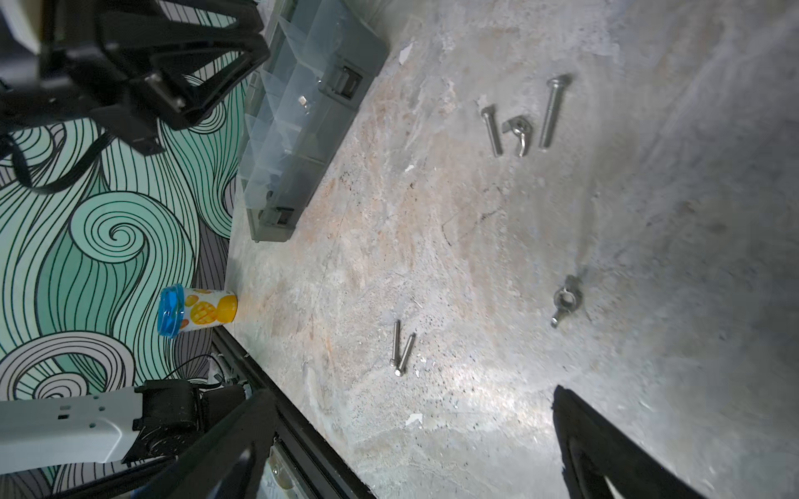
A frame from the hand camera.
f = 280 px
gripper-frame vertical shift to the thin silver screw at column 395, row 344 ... 9.5cm down
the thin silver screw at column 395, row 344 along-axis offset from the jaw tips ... 12.5cm
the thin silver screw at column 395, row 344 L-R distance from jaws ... 1.1cm to the left
